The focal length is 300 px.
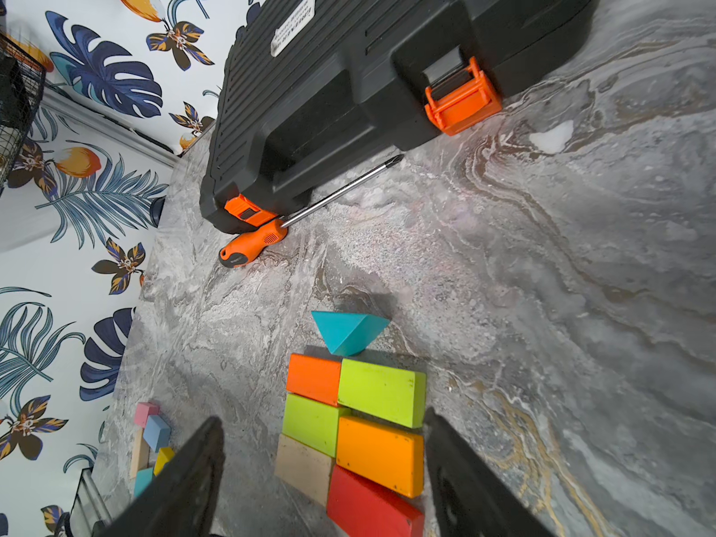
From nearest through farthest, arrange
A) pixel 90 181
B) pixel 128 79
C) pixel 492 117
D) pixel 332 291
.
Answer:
pixel 492 117 < pixel 332 291 < pixel 128 79 < pixel 90 181

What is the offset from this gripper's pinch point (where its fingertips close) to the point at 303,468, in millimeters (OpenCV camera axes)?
(-32, 91, 130)

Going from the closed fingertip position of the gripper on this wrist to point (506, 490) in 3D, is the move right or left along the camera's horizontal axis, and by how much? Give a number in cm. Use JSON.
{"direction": "right", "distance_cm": 4.3}

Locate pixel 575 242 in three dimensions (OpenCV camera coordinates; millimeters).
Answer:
(113, -13, 172)

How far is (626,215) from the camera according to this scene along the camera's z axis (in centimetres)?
16.2

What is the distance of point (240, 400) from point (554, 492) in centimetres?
27.5

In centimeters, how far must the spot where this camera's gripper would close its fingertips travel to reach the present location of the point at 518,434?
11.9

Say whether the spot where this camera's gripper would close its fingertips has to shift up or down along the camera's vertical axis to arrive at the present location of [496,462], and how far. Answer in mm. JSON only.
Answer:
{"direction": "down", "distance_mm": 46}

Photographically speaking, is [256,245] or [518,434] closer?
[518,434]

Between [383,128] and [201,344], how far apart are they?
1.183 ft

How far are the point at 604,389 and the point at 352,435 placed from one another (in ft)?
0.460

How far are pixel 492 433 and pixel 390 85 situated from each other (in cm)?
19.9

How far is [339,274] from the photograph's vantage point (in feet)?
0.895

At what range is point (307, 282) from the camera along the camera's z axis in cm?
29.8

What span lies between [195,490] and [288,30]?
355 millimetres

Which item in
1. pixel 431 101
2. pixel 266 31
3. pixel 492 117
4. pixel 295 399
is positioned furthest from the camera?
pixel 266 31

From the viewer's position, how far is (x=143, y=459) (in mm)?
416

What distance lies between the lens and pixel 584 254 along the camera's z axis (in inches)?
6.62

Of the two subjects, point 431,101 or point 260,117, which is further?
point 260,117

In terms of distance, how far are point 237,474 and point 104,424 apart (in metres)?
0.526

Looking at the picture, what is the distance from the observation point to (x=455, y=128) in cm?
22.1

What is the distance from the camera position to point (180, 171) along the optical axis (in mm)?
714

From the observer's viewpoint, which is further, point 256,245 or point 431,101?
point 256,245

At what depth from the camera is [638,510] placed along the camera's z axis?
13.6 cm

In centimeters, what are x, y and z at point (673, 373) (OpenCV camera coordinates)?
(12.8, 4.0, 14.0)

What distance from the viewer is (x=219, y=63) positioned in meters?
0.568

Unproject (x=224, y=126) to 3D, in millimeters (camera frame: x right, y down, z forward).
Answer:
(-162, -160, 344)
